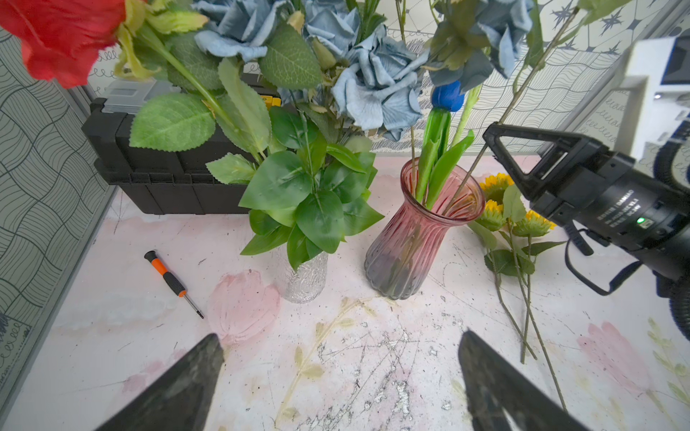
Tell me how much farther the gripper must advance to line up with the pink vase at <406, 246>. Give it in cm. 20.6
how far left-right is the pink vase at <406, 246> relative to the hand
Give it in cm. Count right as positive. +8.9
